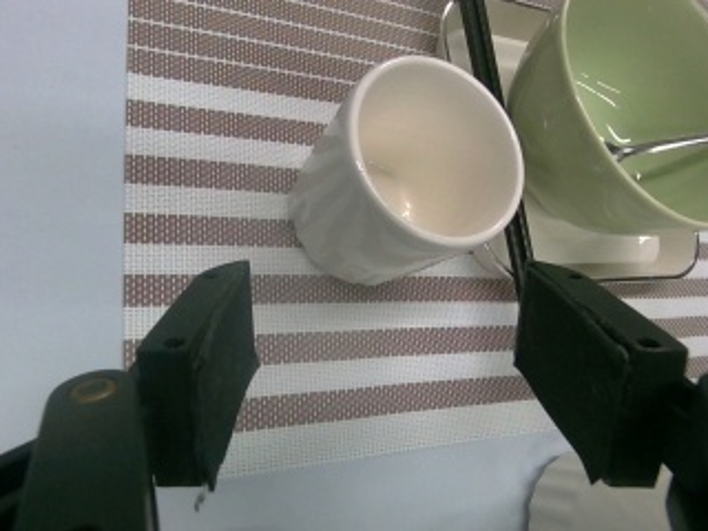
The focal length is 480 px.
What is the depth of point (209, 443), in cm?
7.5
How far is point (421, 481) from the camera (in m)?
0.19
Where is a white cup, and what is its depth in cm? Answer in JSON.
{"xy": [412, 167], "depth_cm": 20.1}
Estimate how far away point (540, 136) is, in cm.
19.9
